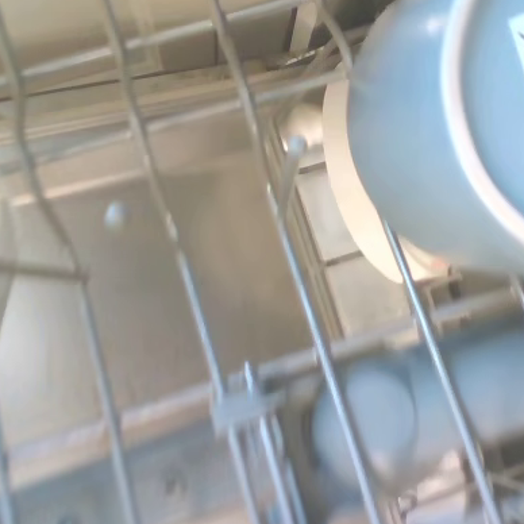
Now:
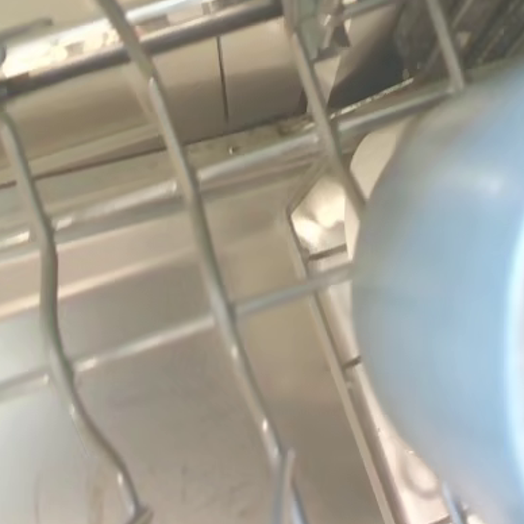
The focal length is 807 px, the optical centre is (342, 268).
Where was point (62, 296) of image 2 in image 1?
[74, 193]
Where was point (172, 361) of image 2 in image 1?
[167, 256]
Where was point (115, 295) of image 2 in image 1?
[120, 195]
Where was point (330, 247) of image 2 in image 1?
[307, 165]
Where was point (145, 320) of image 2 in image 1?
[145, 219]
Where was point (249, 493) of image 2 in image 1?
[231, 373]
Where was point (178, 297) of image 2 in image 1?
[174, 202]
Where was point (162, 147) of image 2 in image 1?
[162, 73]
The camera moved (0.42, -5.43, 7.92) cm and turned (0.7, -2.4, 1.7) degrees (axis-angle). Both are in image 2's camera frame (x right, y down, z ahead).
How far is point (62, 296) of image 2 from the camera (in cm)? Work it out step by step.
Match in image 1: (74, 193)
Lens distortion: small
Without the rotation = (74, 193) rotated by (-0.7, 2.4, -1.7) degrees = (109, 211)
Disparity in y = 211 - 296 = -85 px
Pixels from centre = 211 - 268 = -57 px
Depth = (focal length × move down - pixels from centre × move ahead) / disparity = (807 × (-5.43) - (-57) × 7.92) / (-85) = (-4382.01 - (-451.44)) / (-85) = -3930.57 / (-85) = 46.2 cm
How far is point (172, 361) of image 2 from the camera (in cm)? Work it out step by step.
Match in image 1: (167, 256)
Lens distortion: small
Without the rotation = (167, 256) rotated by (-0.7, 2.4, -1.7) degrees = (202, 271)
Disparity in y = 271 - 361 = -90 px
Pixels from centre = 271 - 268 = 3 px
Depth = (focal length × move down - pixels from centre × move ahead) / disparity = (807 × (-5.43) - 3 × 7.92) / (-90) = (-4382.01 - 23.76) / (-90) = -4405.77 / (-90) = 49.0 cm
